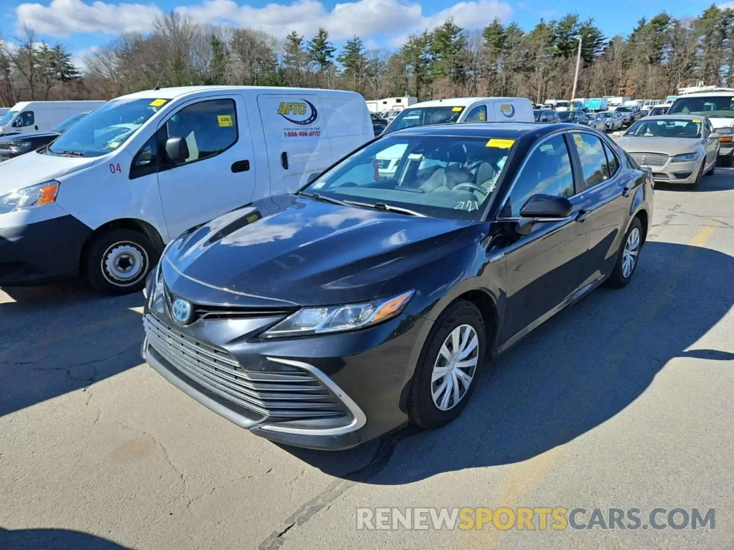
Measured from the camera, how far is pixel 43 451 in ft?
8.80

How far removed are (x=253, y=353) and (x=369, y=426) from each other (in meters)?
0.65

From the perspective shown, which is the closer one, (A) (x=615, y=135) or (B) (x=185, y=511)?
(B) (x=185, y=511)

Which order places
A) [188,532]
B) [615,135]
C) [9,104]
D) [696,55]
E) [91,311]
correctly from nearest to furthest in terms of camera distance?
[188,532] → [91,311] → [615,135] → [9,104] → [696,55]

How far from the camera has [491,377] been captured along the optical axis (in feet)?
11.1

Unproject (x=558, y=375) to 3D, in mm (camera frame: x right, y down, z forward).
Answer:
(1327, 699, 3424)

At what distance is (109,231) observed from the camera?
4.63 meters

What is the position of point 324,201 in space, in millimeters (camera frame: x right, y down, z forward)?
(-303, -528, 3539)

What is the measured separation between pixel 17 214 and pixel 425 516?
4006 millimetres

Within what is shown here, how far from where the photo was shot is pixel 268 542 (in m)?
2.13

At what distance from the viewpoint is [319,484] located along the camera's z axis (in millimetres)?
2469

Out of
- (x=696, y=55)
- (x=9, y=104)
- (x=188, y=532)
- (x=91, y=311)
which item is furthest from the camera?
(x=696, y=55)

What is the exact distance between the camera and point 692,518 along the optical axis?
7.39ft

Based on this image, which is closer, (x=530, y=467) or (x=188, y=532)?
(x=188, y=532)

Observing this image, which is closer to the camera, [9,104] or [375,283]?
[375,283]

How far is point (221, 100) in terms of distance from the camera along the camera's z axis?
5414 millimetres

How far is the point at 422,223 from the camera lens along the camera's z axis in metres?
2.94

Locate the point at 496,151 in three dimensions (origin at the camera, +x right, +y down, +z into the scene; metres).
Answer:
(0.89, -0.85, 3.39)

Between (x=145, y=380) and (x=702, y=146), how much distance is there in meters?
11.9

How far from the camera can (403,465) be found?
258 centimetres

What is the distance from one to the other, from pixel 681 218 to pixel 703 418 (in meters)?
6.29

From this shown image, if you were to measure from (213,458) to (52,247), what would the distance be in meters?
2.75

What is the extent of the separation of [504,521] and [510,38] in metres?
81.3
